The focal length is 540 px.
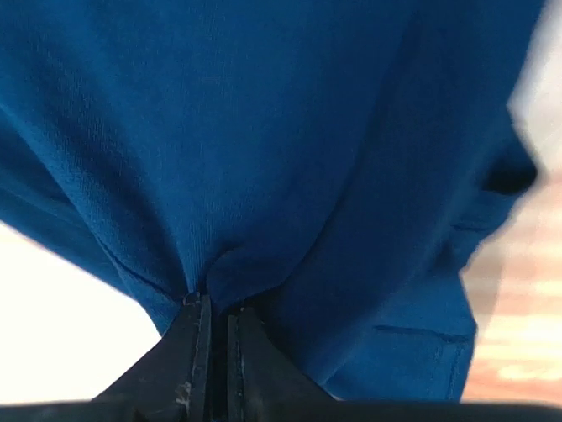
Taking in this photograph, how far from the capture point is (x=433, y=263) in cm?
17.4

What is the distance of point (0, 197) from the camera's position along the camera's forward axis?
18.5cm

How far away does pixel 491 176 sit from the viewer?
0.547 ft

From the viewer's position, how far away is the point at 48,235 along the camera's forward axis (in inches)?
7.43

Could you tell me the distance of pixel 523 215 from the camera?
179 millimetres

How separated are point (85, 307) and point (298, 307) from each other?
0.421ft

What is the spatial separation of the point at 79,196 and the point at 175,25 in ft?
0.185

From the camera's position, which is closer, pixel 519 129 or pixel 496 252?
pixel 519 129

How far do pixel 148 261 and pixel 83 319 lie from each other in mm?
100

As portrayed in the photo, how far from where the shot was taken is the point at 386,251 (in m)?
0.151

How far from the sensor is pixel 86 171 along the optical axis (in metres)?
0.157

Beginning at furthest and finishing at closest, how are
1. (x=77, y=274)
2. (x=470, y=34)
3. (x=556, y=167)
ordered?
(x=77, y=274) → (x=556, y=167) → (x=470, y=34)

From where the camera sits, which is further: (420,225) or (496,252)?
(496,252)

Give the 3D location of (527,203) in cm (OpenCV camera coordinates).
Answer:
(7.6, -0.2, 17.7)

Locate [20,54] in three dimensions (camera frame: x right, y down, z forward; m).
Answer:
(-0.076, -0.046, 0.154)

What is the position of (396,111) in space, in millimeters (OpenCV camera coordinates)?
(30, -26, 149)

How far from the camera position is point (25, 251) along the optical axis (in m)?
0.219

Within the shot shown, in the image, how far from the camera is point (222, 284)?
14.2 centimetres

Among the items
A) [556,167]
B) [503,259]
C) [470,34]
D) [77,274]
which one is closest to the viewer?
[470,34]

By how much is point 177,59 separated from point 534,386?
18.5 cm

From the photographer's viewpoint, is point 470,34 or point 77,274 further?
point 77,274

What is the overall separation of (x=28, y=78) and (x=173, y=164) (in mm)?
50

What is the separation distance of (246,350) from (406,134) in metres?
0.078
